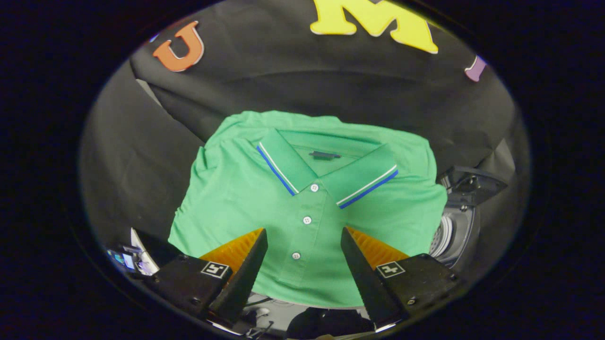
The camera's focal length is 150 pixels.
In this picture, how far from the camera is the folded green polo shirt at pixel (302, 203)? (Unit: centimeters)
19.2 cm
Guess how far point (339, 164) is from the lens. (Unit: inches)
8.1 in
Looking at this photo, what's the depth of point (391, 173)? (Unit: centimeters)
17.9 cm
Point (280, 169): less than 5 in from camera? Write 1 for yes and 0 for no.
0
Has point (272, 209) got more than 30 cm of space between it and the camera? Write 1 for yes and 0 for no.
0
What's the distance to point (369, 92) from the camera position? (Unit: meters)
0.454 m
